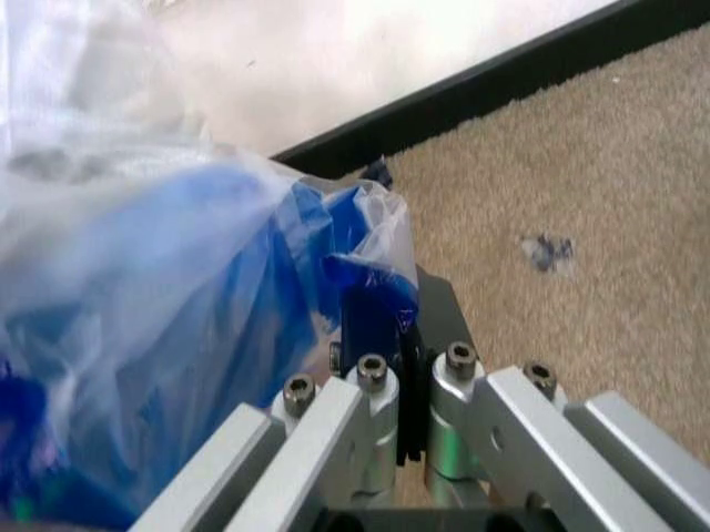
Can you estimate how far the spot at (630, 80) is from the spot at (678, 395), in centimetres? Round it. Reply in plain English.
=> About 25 cm apart.
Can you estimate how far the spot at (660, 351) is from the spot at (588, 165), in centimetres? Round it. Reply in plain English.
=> About 14 cm apart.
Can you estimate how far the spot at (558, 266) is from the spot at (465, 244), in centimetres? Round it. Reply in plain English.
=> About 8 cm apart.
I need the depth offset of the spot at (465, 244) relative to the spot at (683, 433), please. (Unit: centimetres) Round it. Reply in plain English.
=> by 12 cm
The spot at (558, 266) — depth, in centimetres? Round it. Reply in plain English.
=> The depth is 30 cm.
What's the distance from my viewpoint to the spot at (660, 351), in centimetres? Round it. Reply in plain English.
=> I'd say 25 cm.
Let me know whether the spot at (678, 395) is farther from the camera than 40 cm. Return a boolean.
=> false
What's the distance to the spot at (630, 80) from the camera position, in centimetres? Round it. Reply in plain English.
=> I'd estimate 36 cm.
